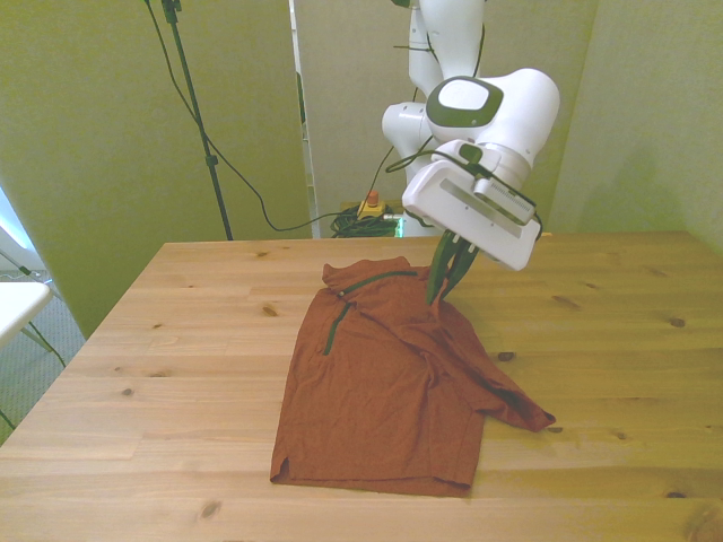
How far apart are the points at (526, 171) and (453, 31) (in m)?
0.293
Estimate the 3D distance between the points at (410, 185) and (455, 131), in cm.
11.1
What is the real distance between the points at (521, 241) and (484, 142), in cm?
14.3
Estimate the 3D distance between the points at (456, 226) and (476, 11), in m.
0.372
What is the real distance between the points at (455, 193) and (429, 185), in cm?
4.0
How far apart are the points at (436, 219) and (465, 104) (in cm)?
16.3
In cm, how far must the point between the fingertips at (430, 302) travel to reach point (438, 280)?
3.2
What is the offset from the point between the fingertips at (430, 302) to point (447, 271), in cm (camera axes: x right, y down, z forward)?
2.1, -4.1, -0.8
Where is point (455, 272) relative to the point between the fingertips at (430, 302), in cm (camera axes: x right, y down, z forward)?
3.3, -4.0, -0.4
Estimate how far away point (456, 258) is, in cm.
59.2
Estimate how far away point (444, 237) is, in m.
0.587
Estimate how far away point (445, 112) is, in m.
0.602
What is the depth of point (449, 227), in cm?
57.8
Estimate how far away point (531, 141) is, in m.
0.578
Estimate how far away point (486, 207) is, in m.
0.592
